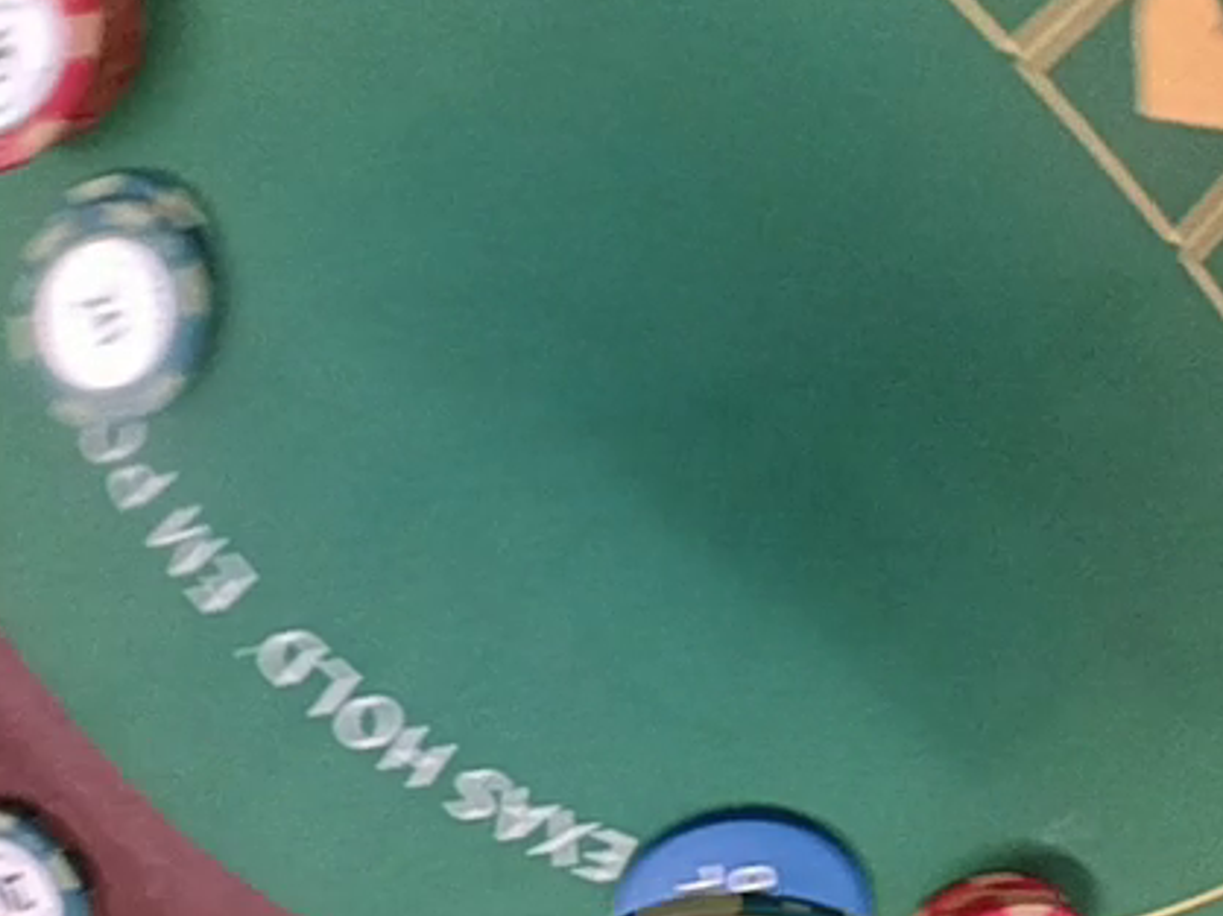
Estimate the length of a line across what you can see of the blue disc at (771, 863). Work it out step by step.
True size ~ 4.3 cm
Edge pixels: (634, 860), (862, 865)
Size in the image = sqrt((862 - 634)**2 + (865 - 860)**2) = 228 px
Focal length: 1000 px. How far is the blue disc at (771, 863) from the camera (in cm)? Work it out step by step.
Depth = focal length * true size / size in the image = 1000 * 4.3 / 228 = 18.9 cm
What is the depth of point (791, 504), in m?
0.168
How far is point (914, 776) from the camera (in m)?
0.179
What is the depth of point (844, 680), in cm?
17.5
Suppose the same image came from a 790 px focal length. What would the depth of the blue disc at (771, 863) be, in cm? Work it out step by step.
Depth = focal length * true size / size in the image = 790 * 4.3 / 228 = 14.9 cm
